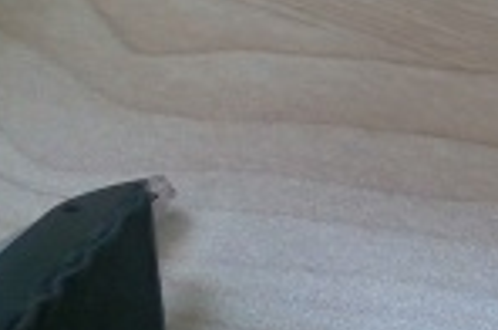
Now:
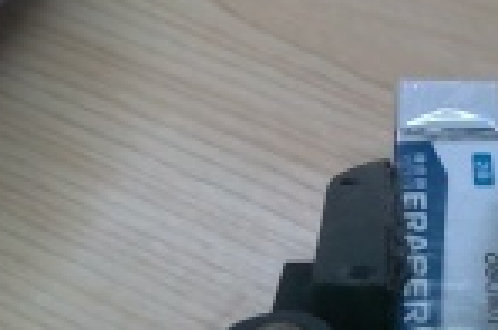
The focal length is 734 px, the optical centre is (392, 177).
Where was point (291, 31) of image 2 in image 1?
out of view
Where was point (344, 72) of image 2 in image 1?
out of view
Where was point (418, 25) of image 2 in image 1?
out of view
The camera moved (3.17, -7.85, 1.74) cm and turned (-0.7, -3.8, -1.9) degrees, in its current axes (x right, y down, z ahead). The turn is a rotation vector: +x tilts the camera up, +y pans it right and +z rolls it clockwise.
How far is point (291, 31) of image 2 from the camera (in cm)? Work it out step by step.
Match in image 1: out of view, so can't triangulate
Estimated depth: about 15.2 cm
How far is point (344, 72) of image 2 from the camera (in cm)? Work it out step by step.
Match in image 1: out of view, so can't triangulate
Estimated depth: about 14.6 cm
